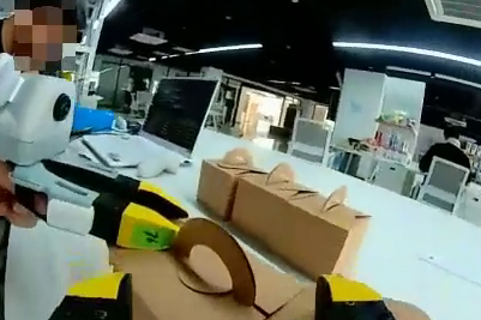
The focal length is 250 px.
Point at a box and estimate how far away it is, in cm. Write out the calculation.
Location: (221, 175)
Edge pixels: (203, 205), (247, 151)
Size in the image = √((247 - 203)² + (205 - 151)²) = 70 px
Actual size ≈ 12.9 cm
Depth = focal length × actual size / size in the image = 250 × 12.9 / 70 = 46.1 cm
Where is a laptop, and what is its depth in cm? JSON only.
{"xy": [180, 104], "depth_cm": 80.5}
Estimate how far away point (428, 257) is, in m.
0.353
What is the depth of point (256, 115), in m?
5.355
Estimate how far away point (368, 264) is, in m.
0.330
